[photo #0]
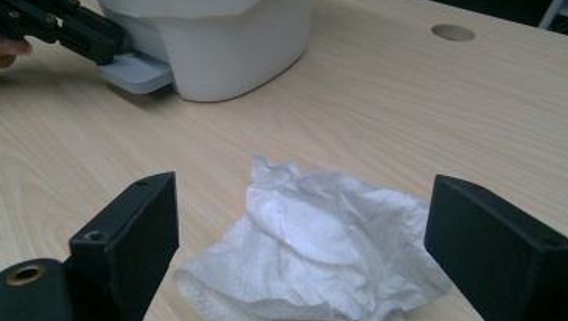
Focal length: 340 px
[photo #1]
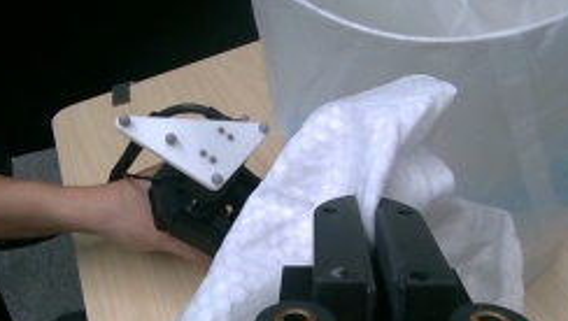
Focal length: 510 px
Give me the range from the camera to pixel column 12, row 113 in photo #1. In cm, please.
129.0 cm

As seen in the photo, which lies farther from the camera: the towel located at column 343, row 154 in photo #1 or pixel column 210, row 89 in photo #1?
pixel column 210, row 89 in photo #1

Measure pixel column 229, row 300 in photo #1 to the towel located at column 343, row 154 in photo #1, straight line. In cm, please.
4.9 cm

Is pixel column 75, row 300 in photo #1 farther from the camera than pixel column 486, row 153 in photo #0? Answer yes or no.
yes

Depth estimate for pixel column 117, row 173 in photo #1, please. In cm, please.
40.4 cm

